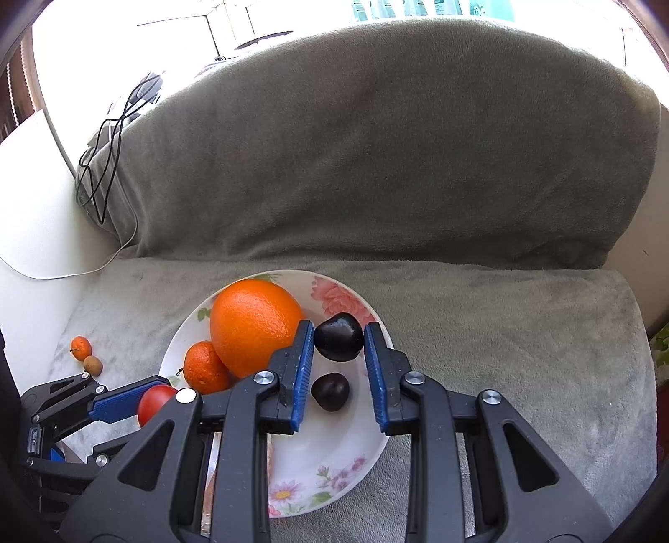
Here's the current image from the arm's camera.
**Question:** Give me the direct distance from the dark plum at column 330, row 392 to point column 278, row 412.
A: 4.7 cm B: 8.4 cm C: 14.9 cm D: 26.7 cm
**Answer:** B

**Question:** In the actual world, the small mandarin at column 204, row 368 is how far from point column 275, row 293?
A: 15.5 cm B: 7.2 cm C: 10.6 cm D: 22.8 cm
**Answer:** B

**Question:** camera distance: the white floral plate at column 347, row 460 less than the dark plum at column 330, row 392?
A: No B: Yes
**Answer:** B

